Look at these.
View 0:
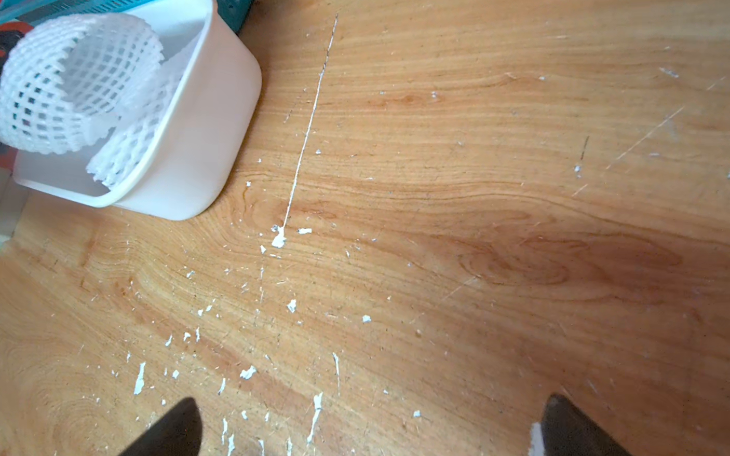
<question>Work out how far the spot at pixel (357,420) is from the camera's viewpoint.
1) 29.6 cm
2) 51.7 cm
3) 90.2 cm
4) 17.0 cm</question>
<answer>4</answer>
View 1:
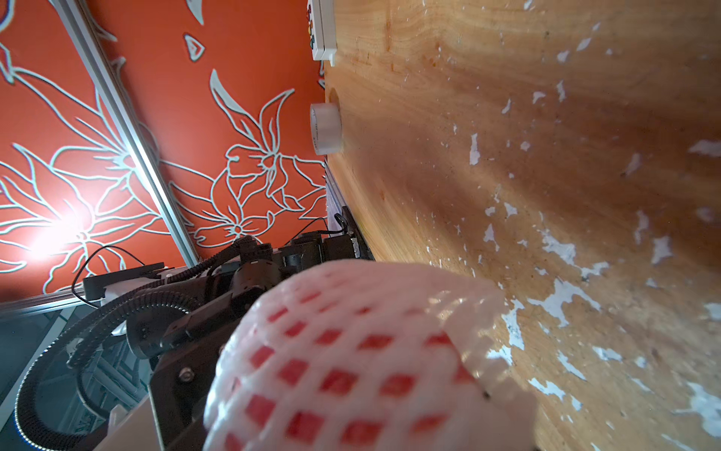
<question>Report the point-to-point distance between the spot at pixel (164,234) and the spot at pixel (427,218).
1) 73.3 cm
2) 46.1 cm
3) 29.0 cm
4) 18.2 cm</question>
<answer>1</answer>
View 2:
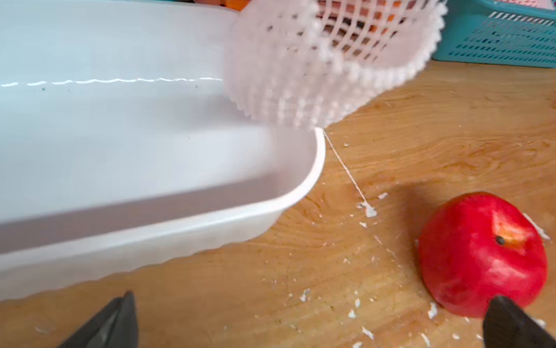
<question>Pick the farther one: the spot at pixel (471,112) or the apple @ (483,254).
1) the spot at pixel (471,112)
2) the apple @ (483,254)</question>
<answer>1</answer>
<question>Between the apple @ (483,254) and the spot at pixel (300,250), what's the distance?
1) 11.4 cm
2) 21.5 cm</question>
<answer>1</answer>
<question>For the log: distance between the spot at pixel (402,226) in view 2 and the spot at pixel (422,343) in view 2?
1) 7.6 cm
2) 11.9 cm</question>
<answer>1</answer>
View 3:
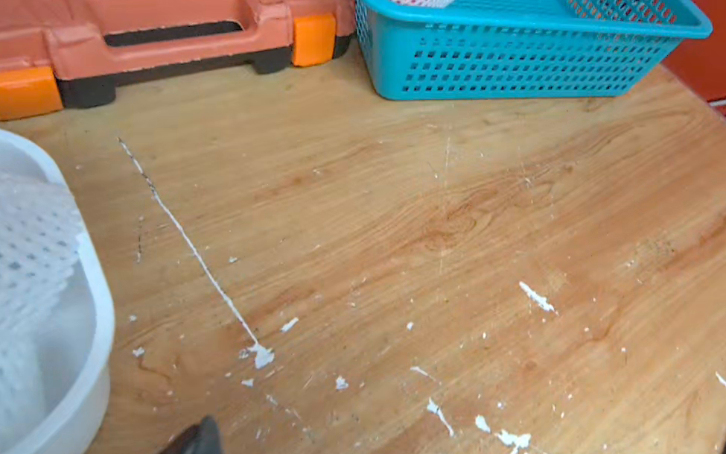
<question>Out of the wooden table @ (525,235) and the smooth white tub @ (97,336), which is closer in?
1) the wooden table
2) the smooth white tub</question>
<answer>2</answer>
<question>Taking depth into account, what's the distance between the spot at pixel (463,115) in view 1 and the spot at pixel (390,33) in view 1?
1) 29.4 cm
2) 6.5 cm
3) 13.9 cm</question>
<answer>3</answer>
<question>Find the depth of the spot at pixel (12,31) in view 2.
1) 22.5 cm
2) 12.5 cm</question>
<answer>1</answer>
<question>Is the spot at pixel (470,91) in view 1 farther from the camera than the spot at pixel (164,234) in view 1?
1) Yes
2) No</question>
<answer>2</answer>
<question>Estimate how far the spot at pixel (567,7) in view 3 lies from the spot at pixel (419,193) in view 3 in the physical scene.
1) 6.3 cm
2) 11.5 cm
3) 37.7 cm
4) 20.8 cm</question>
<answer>3</answer>
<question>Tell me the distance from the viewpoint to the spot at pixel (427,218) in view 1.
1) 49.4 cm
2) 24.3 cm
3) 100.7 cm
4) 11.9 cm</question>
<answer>2</answer>
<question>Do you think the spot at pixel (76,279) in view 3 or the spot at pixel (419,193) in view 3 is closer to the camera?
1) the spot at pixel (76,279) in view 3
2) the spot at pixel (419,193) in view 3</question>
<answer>1</answer>
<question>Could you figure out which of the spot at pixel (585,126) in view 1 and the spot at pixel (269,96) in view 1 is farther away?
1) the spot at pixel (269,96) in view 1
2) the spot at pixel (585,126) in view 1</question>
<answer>1</answer>
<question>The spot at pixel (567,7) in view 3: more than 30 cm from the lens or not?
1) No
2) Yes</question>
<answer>2</answer>
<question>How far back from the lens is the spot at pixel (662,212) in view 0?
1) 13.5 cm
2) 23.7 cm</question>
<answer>1</answer>
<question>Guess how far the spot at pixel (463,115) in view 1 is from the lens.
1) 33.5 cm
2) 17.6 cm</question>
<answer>2</answer>
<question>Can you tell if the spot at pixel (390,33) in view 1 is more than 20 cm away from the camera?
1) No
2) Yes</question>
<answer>2</answer>
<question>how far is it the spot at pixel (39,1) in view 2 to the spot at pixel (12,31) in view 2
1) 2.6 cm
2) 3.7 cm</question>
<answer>1</answer>
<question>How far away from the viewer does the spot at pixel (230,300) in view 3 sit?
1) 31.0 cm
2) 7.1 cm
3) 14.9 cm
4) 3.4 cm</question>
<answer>1</answer>
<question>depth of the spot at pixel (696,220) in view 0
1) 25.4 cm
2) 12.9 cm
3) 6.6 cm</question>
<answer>2</answer>
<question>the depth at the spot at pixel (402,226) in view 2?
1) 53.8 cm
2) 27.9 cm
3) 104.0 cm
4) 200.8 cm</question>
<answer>2</answer>
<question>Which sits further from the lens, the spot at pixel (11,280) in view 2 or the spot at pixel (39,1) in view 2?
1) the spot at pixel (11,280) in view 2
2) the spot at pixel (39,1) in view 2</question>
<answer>2</answer>
